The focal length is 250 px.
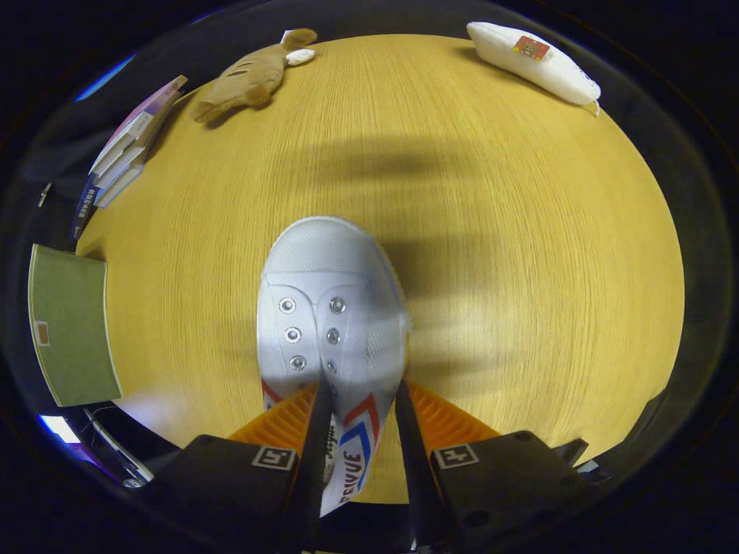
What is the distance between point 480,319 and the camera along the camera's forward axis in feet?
0.53

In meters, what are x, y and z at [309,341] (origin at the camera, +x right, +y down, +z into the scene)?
(-0.034, 0.042, 0.136)

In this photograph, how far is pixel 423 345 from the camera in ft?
0.54

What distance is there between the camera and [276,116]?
8.52 inches

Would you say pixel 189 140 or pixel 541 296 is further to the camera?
pixel 189 140

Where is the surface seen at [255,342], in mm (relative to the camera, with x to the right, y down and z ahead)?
(-95, 61, 188)

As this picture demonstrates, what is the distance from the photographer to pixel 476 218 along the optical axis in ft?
0.55

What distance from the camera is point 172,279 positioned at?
0.22 meters

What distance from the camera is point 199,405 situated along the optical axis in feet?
0.64

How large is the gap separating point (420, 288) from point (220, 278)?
0.567ft

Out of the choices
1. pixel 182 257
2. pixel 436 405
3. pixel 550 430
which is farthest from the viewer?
pixel 182 257

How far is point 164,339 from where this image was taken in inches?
8.31

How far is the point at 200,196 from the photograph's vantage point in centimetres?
22.0

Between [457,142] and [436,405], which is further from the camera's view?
[457,142]

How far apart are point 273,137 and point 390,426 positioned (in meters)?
0.32

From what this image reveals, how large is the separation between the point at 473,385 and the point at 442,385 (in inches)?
0.93

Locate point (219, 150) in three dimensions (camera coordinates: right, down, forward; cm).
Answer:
(-17.9, -17.7, 22.7)

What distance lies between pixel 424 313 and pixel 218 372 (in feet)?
0.65

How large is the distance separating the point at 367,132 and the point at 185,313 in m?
0.27

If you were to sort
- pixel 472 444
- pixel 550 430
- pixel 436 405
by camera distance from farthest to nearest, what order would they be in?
pixel 550 430, pixel 436 405, pixel 472 444

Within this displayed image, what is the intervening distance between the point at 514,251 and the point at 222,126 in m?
0.38

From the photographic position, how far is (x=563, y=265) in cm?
15.1
